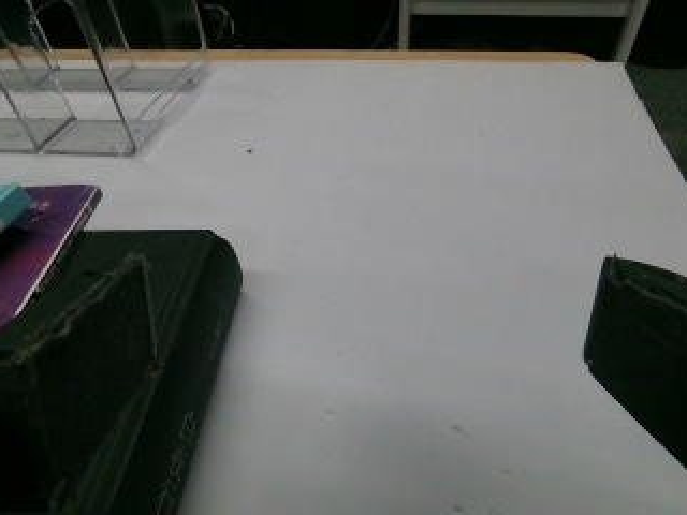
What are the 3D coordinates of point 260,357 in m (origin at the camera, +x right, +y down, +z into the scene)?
(-0.035, 0.042, 0.197)

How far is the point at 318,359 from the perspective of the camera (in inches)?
7.66

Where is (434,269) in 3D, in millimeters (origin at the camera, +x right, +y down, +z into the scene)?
(44, 6, 226)

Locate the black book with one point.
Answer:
(155,376)

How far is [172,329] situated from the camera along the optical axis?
6.47 inches

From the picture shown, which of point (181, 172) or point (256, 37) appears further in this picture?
point (256, 37)

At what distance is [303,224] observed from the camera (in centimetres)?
25.7

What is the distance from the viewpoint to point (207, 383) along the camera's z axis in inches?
6.93

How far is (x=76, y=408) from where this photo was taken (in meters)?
0.07

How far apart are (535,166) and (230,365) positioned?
8.21 inches

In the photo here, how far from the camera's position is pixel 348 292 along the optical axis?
21.9 centimetres

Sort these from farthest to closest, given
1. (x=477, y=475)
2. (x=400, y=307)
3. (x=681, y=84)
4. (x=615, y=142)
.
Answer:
(x=681, y=84) > (x=615, y=142) > (x=400, y=307) > (x=477, y=475)

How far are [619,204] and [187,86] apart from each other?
1.077ft

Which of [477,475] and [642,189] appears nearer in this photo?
[477,475]

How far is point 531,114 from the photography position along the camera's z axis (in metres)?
0.33

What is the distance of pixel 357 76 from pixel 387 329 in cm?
26.0

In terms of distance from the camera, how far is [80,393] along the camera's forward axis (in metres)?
0.07

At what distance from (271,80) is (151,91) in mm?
103
